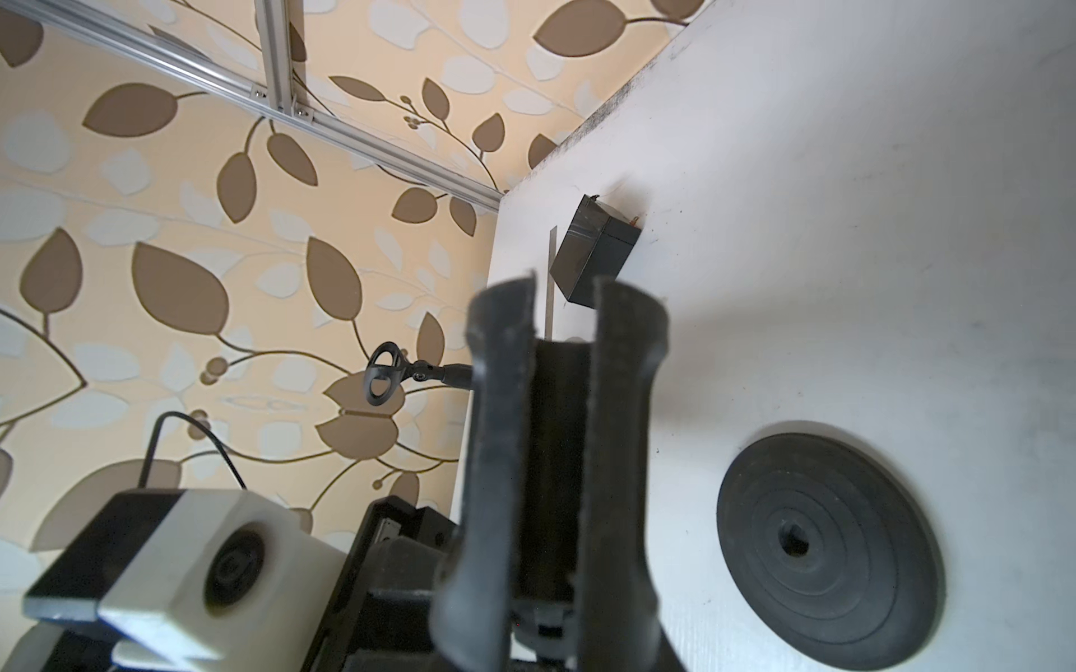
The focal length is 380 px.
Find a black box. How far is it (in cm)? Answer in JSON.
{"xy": [599, 241], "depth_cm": 39.7}
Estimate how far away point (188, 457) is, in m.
0.58
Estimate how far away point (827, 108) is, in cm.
26.4
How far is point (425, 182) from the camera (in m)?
0.79
